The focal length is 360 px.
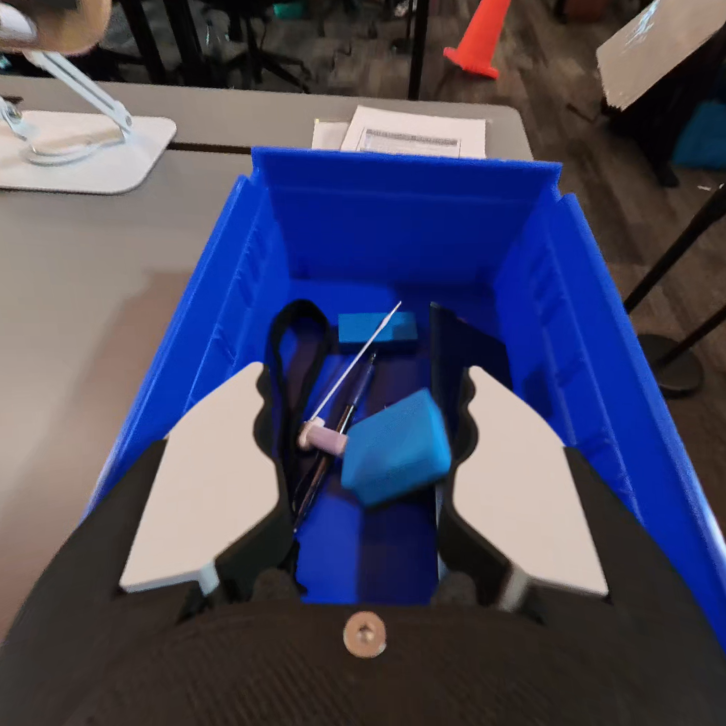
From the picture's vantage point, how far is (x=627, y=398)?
0.157 metres

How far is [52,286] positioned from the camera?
324 mm

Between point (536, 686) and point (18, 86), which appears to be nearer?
point (536, 686)

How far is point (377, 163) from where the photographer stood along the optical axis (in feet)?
0.838

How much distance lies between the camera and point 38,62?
336 mm

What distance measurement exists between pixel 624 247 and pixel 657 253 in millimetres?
134

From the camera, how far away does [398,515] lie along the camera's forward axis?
0.214 metres

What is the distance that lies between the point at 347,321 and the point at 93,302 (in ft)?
0.722

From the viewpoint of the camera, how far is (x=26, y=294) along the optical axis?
31.7 centimetres

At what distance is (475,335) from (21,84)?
751 millimetres

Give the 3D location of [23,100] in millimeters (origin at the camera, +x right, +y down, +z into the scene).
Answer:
(-466, -358, 531)

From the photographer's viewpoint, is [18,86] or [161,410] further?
[18,86]

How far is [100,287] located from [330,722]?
1.239ft

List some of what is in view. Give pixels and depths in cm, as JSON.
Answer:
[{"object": "blue bin", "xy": [556, 329], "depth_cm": 21.9}, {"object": "dark pen", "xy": [342, 421], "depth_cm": 24.0}, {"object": "black strap", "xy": [284, 366], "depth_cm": 27.7}, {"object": "pale handle", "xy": [347, 375], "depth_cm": 27.1}, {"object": "orange cone", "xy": [484, 22], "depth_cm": 228.0}, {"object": "light-blue block", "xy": [396, 456], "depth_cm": 17.9}]

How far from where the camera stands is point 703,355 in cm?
120.4

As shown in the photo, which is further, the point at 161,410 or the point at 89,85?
the point at 89,85

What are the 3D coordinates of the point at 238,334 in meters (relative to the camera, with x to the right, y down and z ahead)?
(-0.076, -0.016, 0.225)

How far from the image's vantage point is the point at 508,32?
9.825 feet
